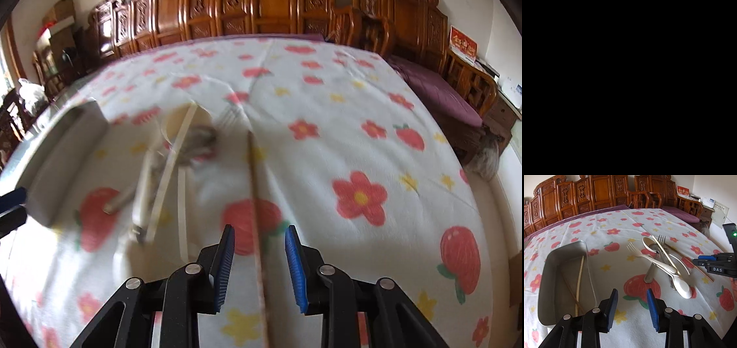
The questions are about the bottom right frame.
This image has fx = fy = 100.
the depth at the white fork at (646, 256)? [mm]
266 millimetres
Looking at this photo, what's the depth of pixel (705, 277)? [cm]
22.4 centimetres
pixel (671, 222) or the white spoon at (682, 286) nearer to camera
The white spoon at (682, 286)
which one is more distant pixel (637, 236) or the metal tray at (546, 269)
Pixel (637, 236)
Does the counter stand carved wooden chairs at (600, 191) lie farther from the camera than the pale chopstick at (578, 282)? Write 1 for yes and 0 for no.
1
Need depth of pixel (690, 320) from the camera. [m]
0.061 metres
